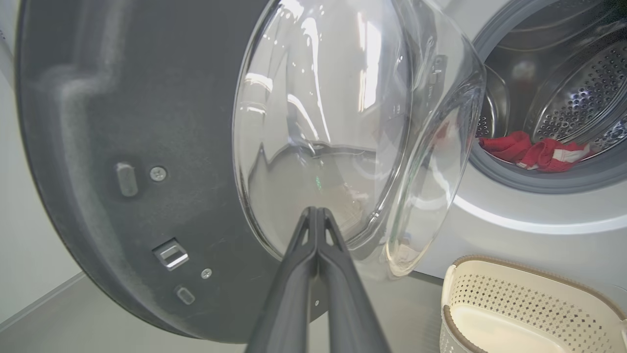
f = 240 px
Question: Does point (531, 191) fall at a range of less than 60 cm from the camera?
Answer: yep

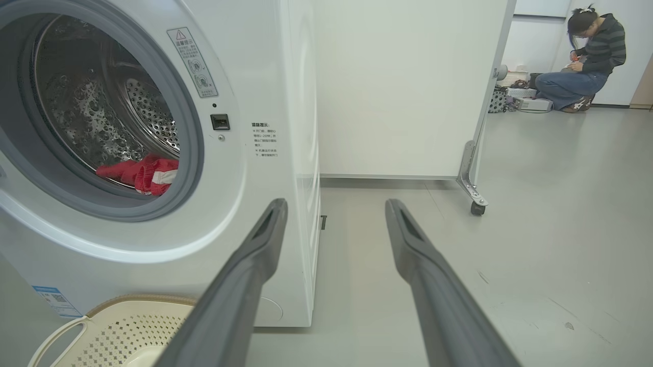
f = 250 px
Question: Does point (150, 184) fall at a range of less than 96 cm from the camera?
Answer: yep

